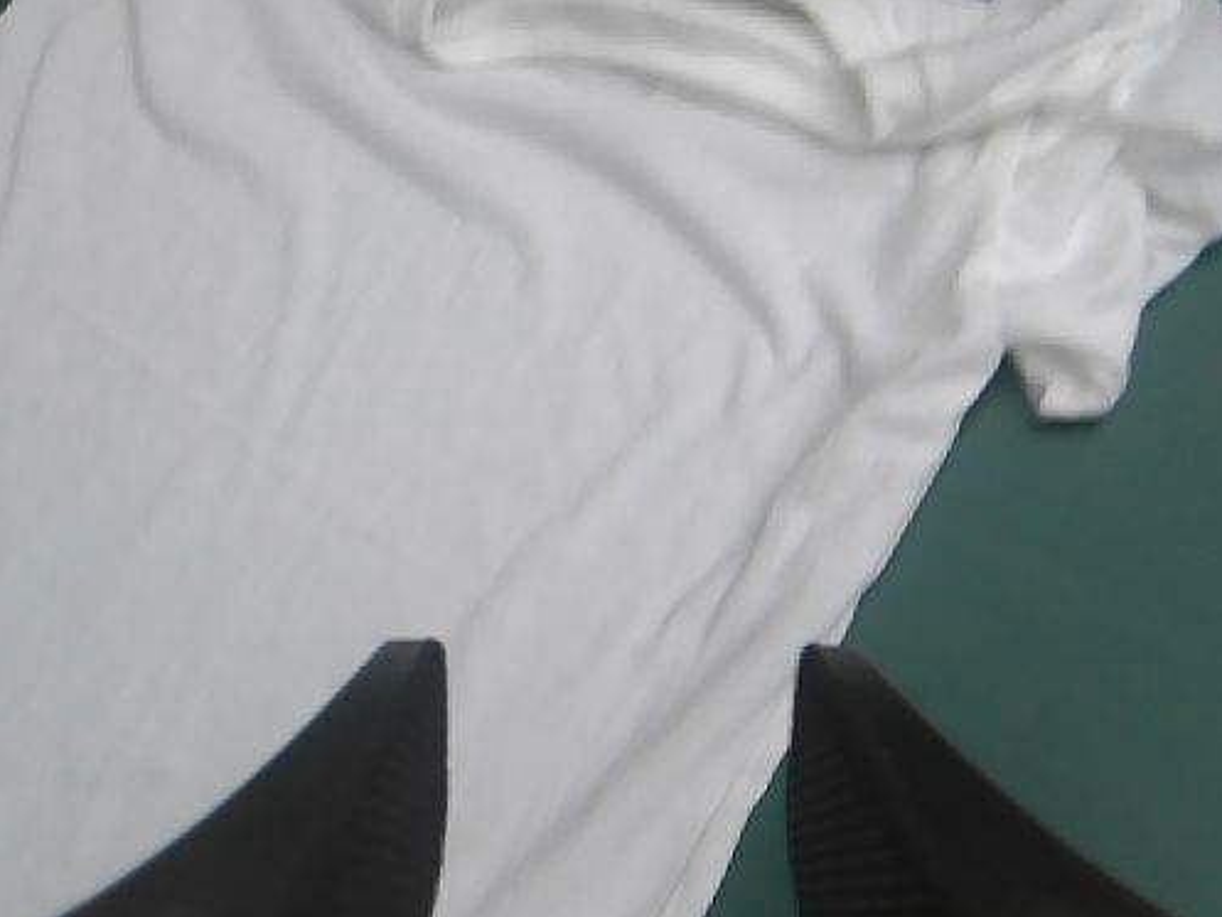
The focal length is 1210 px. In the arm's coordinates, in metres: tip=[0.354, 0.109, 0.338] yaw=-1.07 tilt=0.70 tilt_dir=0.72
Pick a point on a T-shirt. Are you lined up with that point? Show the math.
T-shirt: pixel (384, 296)
Going straight down, the gripper lands at: (752, 783)
Error right in the picture ≈ -0.129 m
Error up in the picture ≈ 0.168 m
Picture right, in the arm's axes = (cos(yaw), sin(yaw)) = (cos(-1.07), sin(-1.07)) = (0.480, -0.877)
Picture up, in the arm's axes = (-sin(yaw), cos(yaw)) = (0.877, 0.480)
Move = error right × picture right + error up × picture up = -0.129 × (0.480, -0.877) + 0.168 × (0.877, 0.480) = (0.085, 0.194) m
Goal = tip + move = (0.354, 0.109) + (0.085, 0.194) = (0.439, 0.303) m
Length of the move = √(0.085² + 0.194²) = 0.212 m
Lined up (within 0.02 m)? 0.212 ≥ 0.02, so no
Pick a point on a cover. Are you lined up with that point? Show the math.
Cover: pixel (485, 394)
Going straight down, the gripper lands at: (752, 783)
Error right in the picture ≈ -0.090 m
Error up in the picture ≈ 0.127 m
Picture right, in the arm's axes = (cos(yaw), sin(yaw)) = (cos(-1.07), sin(-1.07)) = (0.480, -0.877)
Picture up, in the arm's axes = (-sin(yaw), cos(yaw)) = (0.877, 0.480)
Move = error right × picture right + error up × picture up = -0.090 × (0.480, -0.877) + 0.127 × (0.877, 0.480) = (0.068, 0.140) m
Goal = tip + move = (0.354, 0.109) + (0.068, 0.140) = (0.422, 0.249) m
Length of the move = √(0.068² + 0.140²) = 0.156 m
Lined up (within 0.02 m)? 0.156 ≥ 0.02, so no
